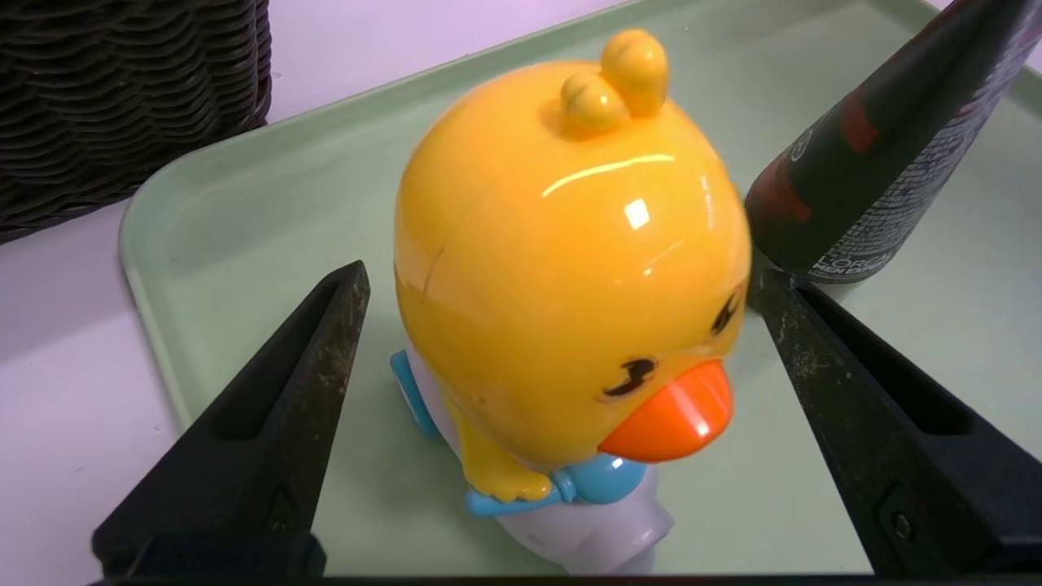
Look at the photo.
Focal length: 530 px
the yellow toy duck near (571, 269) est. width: 4.7 centimeters
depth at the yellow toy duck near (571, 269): 5.7 centimeters
